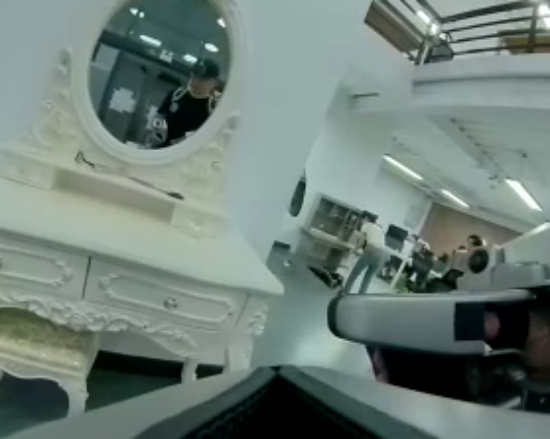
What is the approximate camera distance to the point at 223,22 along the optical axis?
35.75 inches

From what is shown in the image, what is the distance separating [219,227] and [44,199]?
0.534 m

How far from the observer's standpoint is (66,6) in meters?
0.703

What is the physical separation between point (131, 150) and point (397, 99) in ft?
10.819

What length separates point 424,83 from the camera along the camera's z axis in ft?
9.665

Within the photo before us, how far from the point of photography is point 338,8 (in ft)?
3.417

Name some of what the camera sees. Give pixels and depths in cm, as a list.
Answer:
- table (89, 250): 58.6 cm
- stool (26, 343): 59.3 cm

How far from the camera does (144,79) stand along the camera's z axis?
89.3 cm

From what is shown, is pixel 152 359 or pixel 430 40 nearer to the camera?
pixel 152 359

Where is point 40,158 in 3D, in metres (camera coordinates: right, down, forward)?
(-0.667, -0.180, 0.711)

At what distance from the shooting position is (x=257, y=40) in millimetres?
958

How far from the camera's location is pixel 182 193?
3.232 feet

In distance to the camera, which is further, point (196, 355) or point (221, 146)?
point (221, 146)

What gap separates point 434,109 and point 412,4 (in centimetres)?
143.0

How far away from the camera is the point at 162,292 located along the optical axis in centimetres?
66.3

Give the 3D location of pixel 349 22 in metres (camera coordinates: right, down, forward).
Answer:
(0.307, -0.808, 1.083)

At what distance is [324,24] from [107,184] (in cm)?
97.8

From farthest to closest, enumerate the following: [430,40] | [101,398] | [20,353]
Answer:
[430,40]
[101,398]
[20,353]
